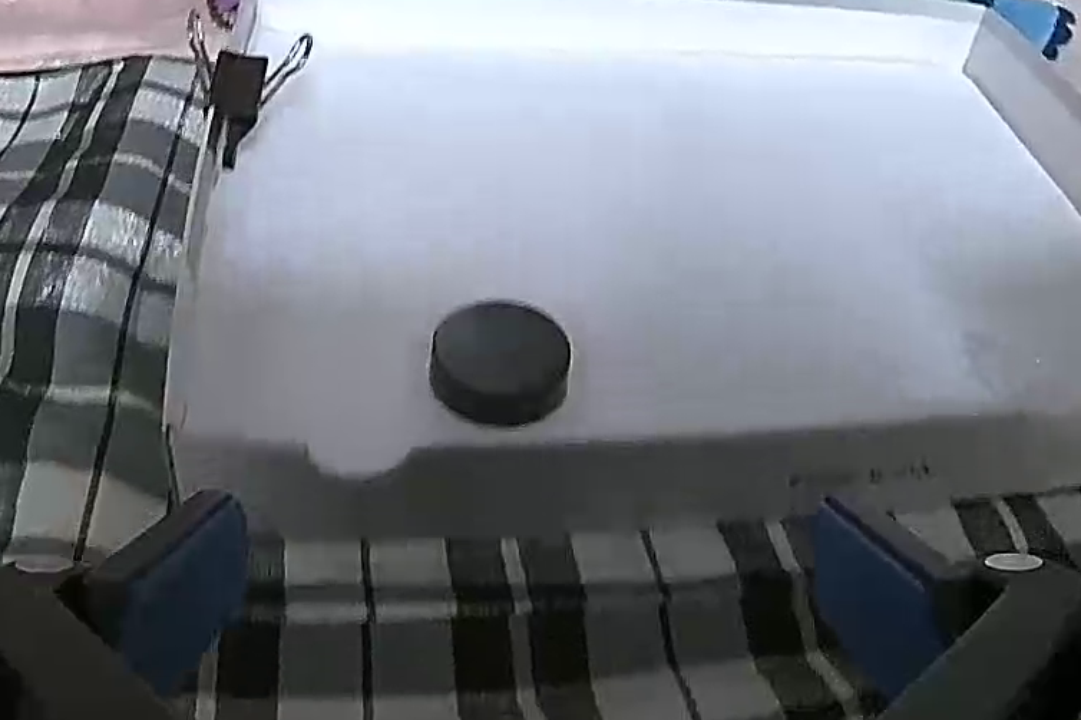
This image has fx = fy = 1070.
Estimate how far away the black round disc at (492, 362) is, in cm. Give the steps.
True size: about 3.3 cm
Edges: (430, 356), (568, 371)
Apparent size = sqrt((568 - 430)^2 + (371 - 356)^2) = 139 px
Depth = focal length * true size / apparent size = 1070 * 3.3 / 139 = 25.4 cm
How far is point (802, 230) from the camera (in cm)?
32.3
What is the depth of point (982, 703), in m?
0.070
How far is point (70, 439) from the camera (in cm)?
21.7
